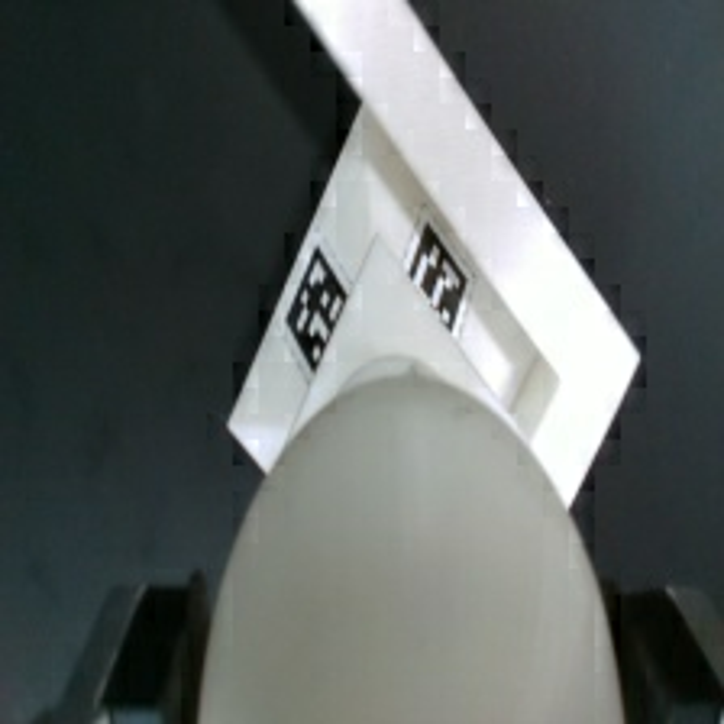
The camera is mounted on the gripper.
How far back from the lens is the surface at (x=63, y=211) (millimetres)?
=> 195
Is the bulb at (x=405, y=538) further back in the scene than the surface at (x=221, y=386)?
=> No
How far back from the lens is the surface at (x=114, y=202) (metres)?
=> 0.195
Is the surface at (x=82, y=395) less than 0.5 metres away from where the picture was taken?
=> Yes
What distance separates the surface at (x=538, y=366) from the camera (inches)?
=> 7.5
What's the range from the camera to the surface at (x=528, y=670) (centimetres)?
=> 6.6
